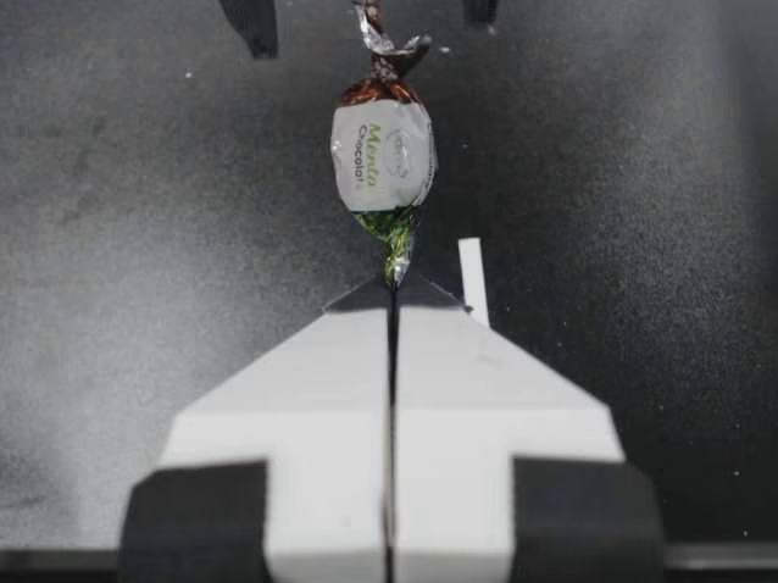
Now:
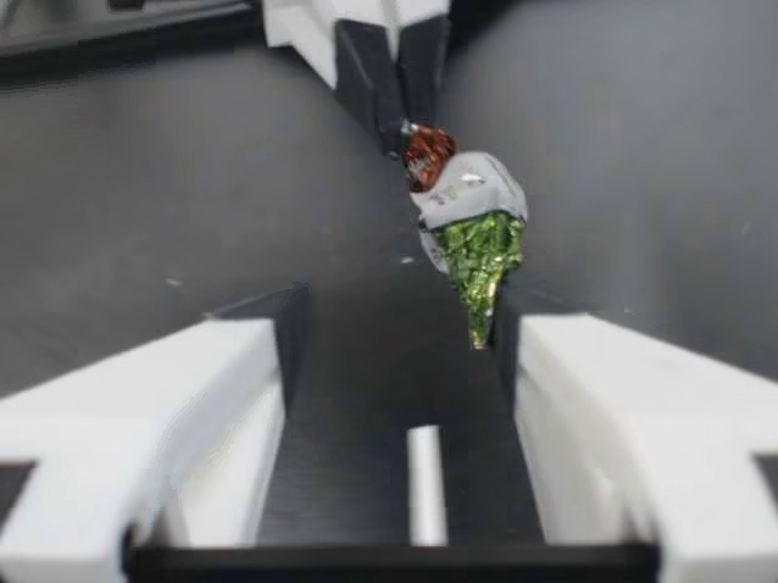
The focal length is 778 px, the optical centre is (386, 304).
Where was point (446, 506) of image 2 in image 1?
[498, 323]
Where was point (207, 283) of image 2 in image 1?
[228, 78]
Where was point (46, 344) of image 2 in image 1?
[62, 151]
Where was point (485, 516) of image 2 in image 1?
[538, 333]
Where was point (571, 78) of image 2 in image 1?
out of view
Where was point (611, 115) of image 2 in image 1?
out of view
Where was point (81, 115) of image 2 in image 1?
out of view
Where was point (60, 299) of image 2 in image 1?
[68, 99]
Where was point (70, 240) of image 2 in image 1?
[68, 28]
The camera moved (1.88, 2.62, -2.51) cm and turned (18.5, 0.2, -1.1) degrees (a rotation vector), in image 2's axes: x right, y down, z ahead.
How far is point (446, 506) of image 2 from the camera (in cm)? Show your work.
Match in image 1: (498, 323)
Lens distortion: small
Corrected for the turn = (498, 323) rotated by (-18.5, -0.2, 1.1) degrees = (499, 588)
Parallax in y = 588 - 506 = 82 px
Pixels from centre = 588 - 304 = 284 px
Depth = (focal length * move down - pixels from centre * move ahead) / parallax = (778 * 2.62 - 284 * (-2.51)) / 82 = (2038.36 - (-712.84)) / 82 = 2751.2 / 82 = 33.6 cm
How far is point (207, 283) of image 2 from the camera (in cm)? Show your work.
Match in image 1: (228, 78)
Lens distortion: small
Corrected for the turn = (228, 78) rotated by (-18.5, -0.2, 1.1) degrees = (233, 332)
Parallax in y = 332 - 283 = 49 px
Pixels from centre = 332 - 304 = 28 px
Depth = (focal length * move down - pixels from centre * move ahead) / parallax = (778 * 2.62 - 28 * (-2.51)) / 49 = (2038.36 - (-70.28)) / 49 = 2108.64 / 49 = 43.0 cm
